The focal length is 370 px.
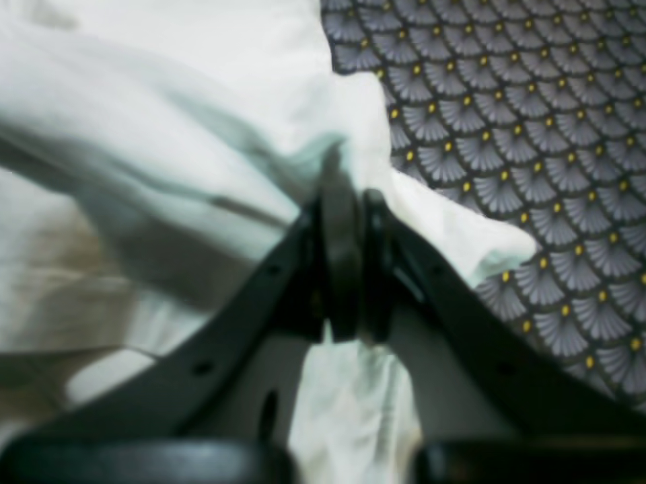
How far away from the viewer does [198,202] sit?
158 millimetres

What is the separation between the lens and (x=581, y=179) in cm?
22.1

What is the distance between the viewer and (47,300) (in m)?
0.152

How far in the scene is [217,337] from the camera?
0.220 ft

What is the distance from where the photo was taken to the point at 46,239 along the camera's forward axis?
0.508 ft

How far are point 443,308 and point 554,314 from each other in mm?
164

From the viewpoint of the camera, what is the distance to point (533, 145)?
0.740 feet

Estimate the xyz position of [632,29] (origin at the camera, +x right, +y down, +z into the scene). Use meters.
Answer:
(0.250, -0.172, 0.272)

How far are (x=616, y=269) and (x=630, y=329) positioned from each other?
3.5 cm

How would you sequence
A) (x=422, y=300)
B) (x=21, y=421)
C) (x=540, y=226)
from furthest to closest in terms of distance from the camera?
1. (x=540, y=226)
2. (x=21, y=421)
3. (x=422, y=300)

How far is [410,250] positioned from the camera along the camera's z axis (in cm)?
8.8

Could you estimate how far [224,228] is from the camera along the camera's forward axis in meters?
0.160

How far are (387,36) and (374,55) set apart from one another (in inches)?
0.77

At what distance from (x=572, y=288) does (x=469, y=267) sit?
0.080 metres

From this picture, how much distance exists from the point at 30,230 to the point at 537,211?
250 mm

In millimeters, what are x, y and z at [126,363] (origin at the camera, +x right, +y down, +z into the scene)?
(-77, 48, 153)

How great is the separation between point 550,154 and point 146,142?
0.749 feet

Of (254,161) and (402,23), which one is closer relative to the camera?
(254,161)

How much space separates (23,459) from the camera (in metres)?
0.042

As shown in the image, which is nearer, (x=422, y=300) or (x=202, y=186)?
(x=422, y=300)

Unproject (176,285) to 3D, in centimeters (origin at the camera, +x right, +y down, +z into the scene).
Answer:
(-6.2, 1.9, 16.4)

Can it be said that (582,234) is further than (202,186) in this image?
Yes

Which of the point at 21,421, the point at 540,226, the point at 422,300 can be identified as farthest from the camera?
the point at 540,226
